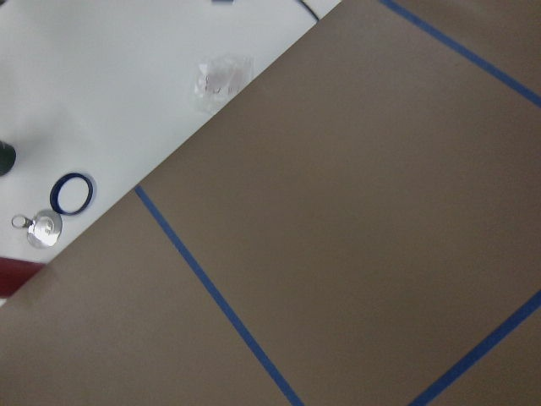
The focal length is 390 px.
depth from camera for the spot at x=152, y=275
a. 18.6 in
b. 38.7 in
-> a.
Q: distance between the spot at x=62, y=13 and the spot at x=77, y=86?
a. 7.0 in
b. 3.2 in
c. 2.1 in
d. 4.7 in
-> a.
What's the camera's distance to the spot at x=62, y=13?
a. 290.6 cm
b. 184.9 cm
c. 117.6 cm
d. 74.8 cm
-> d.
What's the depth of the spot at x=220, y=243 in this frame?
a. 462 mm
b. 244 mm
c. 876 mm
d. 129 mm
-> a.
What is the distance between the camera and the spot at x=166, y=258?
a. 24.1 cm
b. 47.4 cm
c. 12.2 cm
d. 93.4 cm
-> b.
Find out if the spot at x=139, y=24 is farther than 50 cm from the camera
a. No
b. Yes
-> b.
